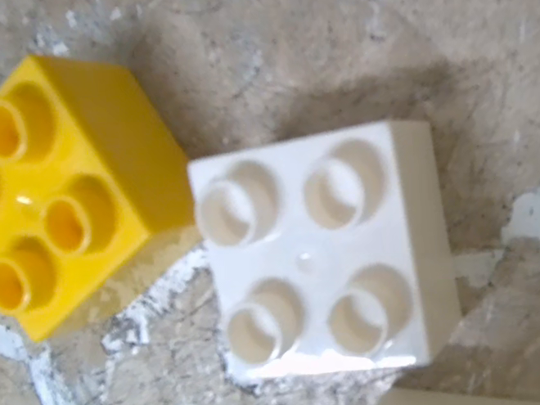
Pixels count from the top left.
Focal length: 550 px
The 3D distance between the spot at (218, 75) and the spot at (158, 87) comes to 0.013 meters.
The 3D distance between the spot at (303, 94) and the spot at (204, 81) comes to 0.019 meters.
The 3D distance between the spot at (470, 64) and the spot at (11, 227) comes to 0.079 meters.
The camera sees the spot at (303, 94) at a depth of 0.100 meters.
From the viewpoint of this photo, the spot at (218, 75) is 0.108 meters away.
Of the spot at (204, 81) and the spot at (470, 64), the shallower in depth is the spot at (470, 64).
